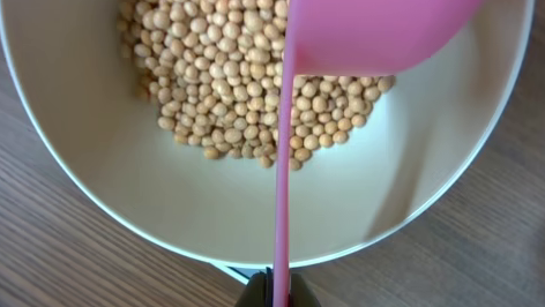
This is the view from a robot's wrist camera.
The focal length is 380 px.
* **the spot at pixel x=207, y=64 depth value:** 0.169 m
* **the spot at pixel x=181, y=225 → the spot at pixel x=28, y=134 length:** 0.184 m
* **the spot at pixel x=183, y=83 depth from viewpoint:** 0.178 m
